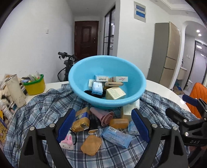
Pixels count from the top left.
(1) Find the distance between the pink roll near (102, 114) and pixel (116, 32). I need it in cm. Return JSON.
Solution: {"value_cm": 165.1}
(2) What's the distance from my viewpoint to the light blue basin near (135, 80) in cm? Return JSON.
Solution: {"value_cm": 32.7}
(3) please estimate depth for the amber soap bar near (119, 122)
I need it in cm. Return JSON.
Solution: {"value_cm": 21.6}
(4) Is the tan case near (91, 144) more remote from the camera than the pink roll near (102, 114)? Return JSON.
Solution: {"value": false}
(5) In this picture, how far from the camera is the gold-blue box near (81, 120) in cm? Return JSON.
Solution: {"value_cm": 20.0}
